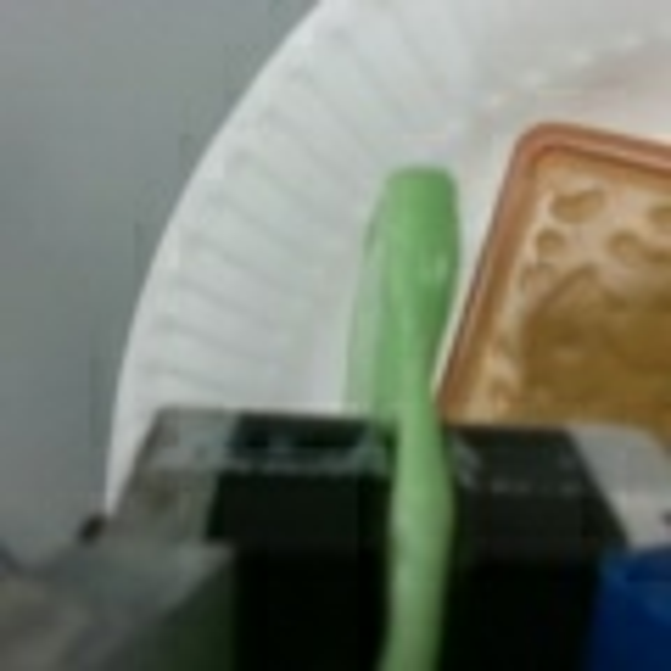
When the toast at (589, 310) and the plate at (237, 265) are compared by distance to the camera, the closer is the toast.
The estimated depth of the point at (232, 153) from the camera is fifteen centimetres.
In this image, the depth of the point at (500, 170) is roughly fourteen centimetres.
